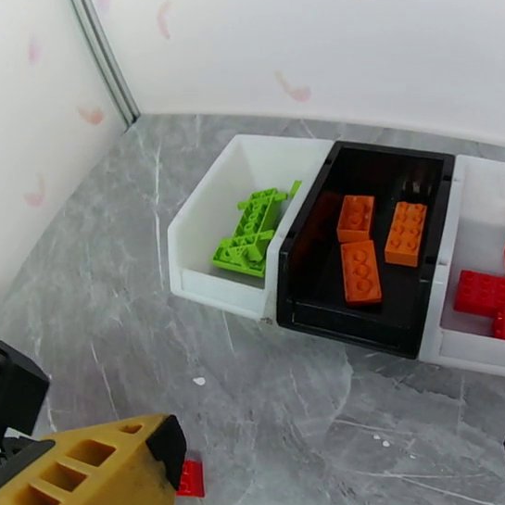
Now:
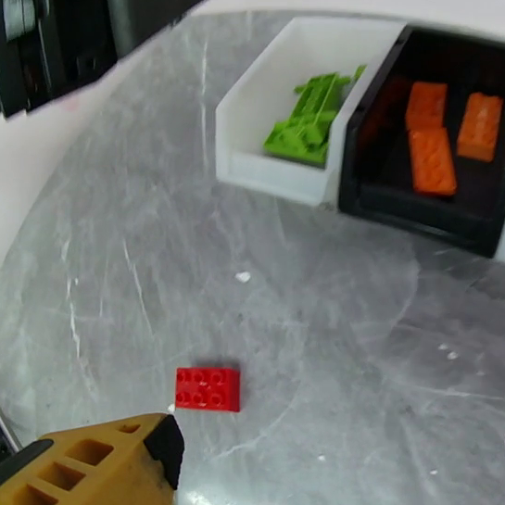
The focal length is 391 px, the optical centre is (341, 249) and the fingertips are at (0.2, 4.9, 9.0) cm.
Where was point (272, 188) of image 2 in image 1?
[220, 303]
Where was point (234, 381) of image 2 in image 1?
[198, 471]
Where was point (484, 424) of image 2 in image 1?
[420, 499]
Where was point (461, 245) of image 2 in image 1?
[387, 349]
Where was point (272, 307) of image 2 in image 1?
[226, 407]
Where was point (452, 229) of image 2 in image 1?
[376, 338]
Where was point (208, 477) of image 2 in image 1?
out of view
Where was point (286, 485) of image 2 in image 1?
out of view
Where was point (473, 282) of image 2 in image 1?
[401, 378]
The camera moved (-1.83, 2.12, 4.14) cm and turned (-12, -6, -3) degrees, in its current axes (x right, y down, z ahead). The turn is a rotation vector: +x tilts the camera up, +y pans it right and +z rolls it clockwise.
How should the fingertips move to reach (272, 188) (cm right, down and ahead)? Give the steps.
Match in image 1: (220, 303)
Lens distortion: too large to triangulate
Depth ≈ 30.9 cm
Right of the camera = (x − centre x) × depth ÷ focal length = (272 − 341) × 30.9 ÷ 391 = -5.5 cm
Down from the camera = (y − centre y) × depth ÷ focal length = (188 − 249) × 30.9 ÷ 391 = -4.8 cm
From the fingertips = (right, down, depth) − fingertips = (-5.5, -4.8, 30.9) − (0.2, 4.9, 9.0) = (-5.7, -9.7, 21.9) cm
Between the fingers? no
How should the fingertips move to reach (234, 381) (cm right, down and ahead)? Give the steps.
Match in image 1: (198, 471)
Lens distortion: too large to triangulate
Depth ≈ 27.0 cm
Right of the camera ≈ -7.9 cm
Down from the camera ≈ 9.8 cm
From the fingertips = (right, down, depth) − fingertips = (-7.9, 9.8, 27.0) − (0.2, 4.9, 9.0) = (-8.1, 4.9, 18.0) cm
Between the fingers? no
